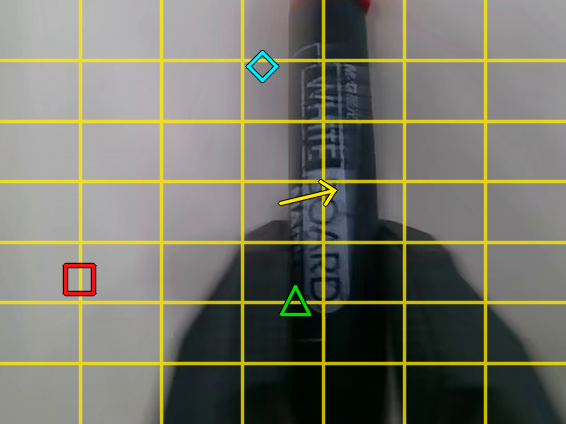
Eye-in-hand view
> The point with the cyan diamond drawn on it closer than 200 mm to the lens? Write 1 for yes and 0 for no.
1
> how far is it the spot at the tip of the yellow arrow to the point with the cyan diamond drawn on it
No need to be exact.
The distance is about 45 mm.
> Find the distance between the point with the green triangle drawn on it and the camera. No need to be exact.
It's 83 mm away.
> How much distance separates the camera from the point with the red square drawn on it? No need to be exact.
Approximately 102 mm.
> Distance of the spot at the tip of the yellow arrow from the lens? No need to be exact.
It's roughly 87 mm from the lens.
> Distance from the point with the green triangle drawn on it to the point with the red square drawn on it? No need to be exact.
I get 49 mm.
